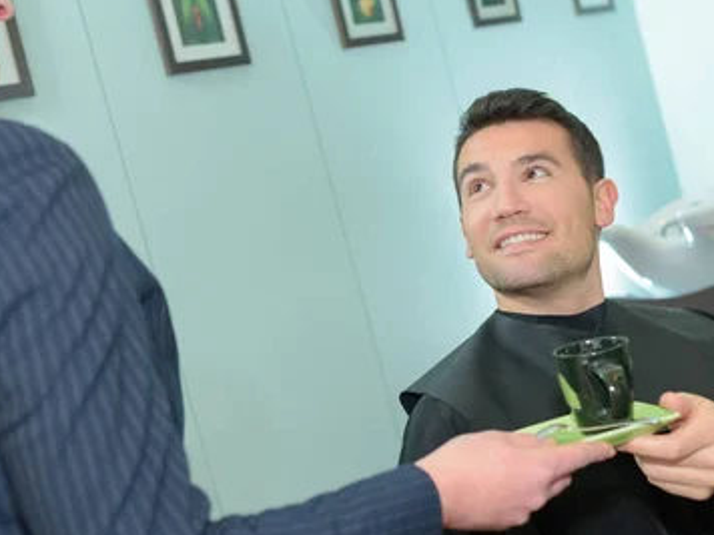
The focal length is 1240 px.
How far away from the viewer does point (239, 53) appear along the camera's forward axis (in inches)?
133

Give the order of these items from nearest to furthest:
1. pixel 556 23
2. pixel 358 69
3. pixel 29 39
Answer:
pixel 29 39 → pixel 358 69 → pixel 556 23

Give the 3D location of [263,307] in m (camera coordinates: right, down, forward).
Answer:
(-0.25, 0.11, 3.34)

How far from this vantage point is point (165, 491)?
3.00 feet

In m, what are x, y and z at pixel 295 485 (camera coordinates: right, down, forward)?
(-0.17, 0.59, 3.33)

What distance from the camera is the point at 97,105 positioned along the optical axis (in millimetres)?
3004

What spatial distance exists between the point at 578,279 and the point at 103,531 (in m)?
1.48

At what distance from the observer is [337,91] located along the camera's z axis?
12.2 ft

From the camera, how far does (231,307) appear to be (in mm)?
3248

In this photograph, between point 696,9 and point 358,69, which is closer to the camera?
point 358,69

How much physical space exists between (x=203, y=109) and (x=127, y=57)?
0.27 metres

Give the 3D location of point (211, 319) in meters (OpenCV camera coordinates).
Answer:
(-0.38, 0.13, 3.19)

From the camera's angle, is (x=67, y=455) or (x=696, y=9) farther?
(x=696, y=9)

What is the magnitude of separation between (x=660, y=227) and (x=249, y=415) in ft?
5.45

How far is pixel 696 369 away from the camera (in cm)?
215

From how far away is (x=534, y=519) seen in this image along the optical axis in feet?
6.25

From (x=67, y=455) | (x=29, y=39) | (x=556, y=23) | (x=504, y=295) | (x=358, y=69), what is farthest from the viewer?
(x=556, y=23)

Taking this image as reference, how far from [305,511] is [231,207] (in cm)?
237

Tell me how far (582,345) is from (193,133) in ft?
6.12

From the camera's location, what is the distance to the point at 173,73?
3193 millimetres

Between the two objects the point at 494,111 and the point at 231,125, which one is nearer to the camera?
the point at 494,111

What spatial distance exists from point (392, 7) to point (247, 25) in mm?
686

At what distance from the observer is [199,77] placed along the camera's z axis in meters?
3.28
